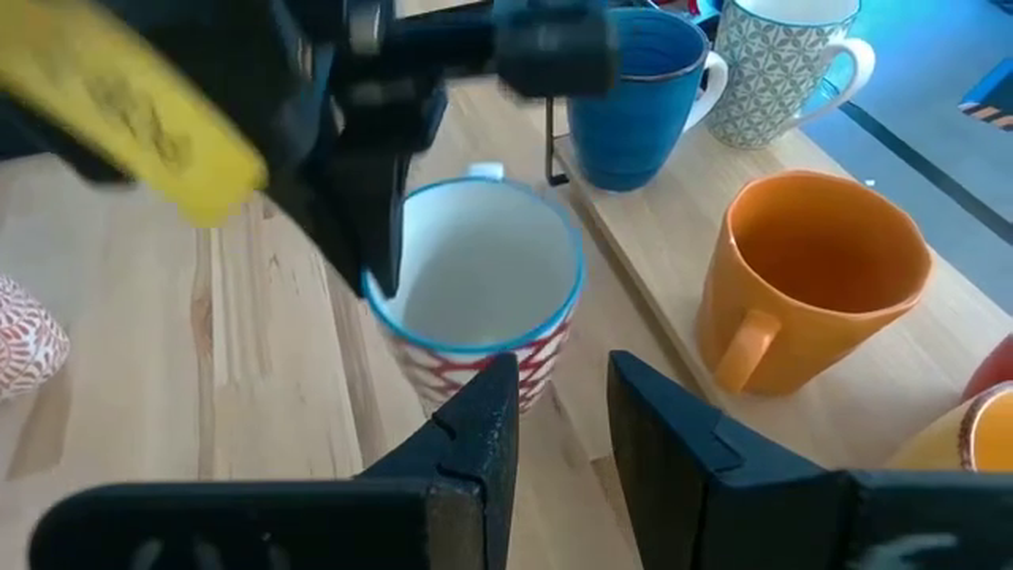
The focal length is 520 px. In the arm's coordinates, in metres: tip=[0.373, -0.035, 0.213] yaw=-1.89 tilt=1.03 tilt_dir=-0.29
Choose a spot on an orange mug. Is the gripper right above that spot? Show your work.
Orange mug: at (823, 271)
Going straight down, the gripper lands at: (555, 568)
Offset right in the image: about 0.152 m
Offset up in the image: about 0.127 m
Image right, in the arm's axes = (cos(yaw), sin(yaw)) = (cos(-1.89), sin(-1.89)) = (-0.314, -0.949)
Image up, in the arm's axes = (-sin(yaw), cos(yaw)) = (0.949, -0.314)
Move = offset right * image right + offset up * image up = 0.152 * (-0.314, -0.949) + 0.127 * (0.949, -0.314) = (0.073, -0.184) m
New position = tip + move = (0.373, -0.035) + (0.073, -0.184) = (0.446, -0.219) m
Distance to move = sqrt(0.073^2 + (-0.184)^2) = 0.198 m
Lined up (within 0.02 m)? 0.198 >= 0.02, so no
